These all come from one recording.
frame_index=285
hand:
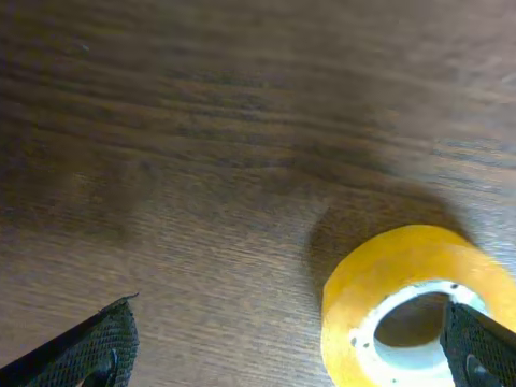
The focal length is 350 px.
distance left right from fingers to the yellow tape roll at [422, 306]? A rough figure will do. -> I'd say 43 mm to the right.
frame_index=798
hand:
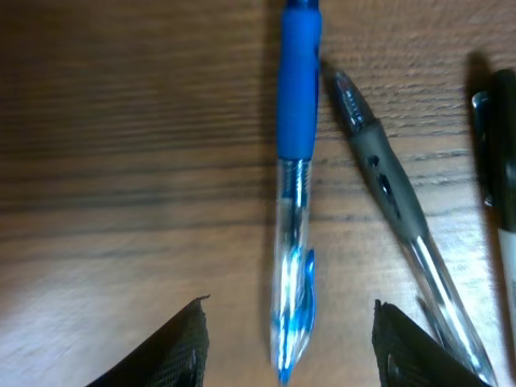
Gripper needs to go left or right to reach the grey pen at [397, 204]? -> Should be right.
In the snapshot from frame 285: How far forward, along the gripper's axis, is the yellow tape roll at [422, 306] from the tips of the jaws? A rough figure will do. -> 18 mm in the pointing direction.
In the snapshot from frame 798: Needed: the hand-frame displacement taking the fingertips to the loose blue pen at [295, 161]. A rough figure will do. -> The loose blue pen at [295, 161] is 1 mm to the right, 35 mm up and 29 mm forward.
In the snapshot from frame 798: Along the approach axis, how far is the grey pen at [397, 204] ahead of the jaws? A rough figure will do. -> Looks like 29 mm.
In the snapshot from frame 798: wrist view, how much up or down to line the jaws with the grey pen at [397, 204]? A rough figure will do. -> Shift 21 mm up to line up.
